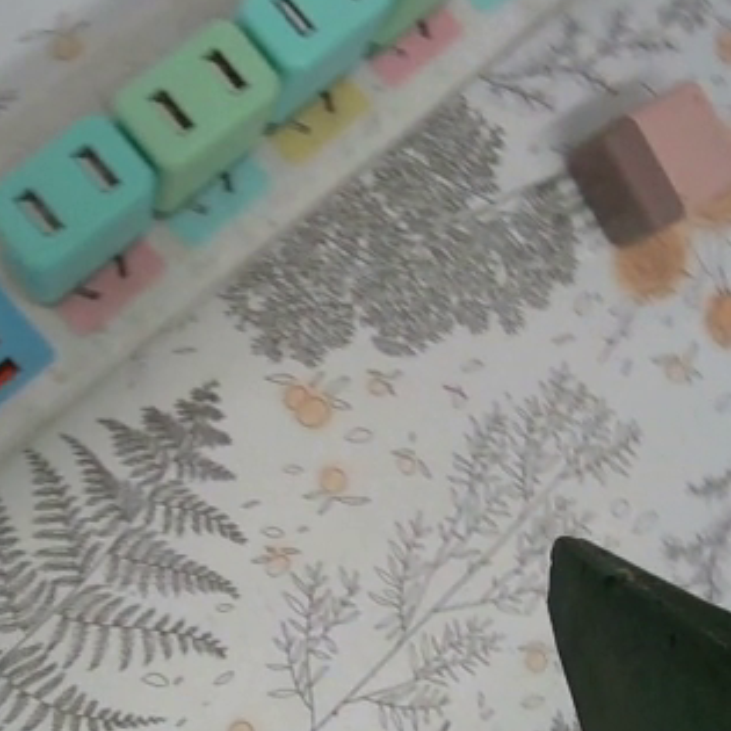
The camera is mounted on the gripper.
1. To set a block down between the teal plug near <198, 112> and the blue USB block near <73, 205> in the image, which side of the teal plug should it go on, left or right?
left
2. If the blue USB block near <73, 205>'s image x-coordinate (increasing rightward) were mistakenly reported using the teal plug's, would the value be too small or too large?
too large
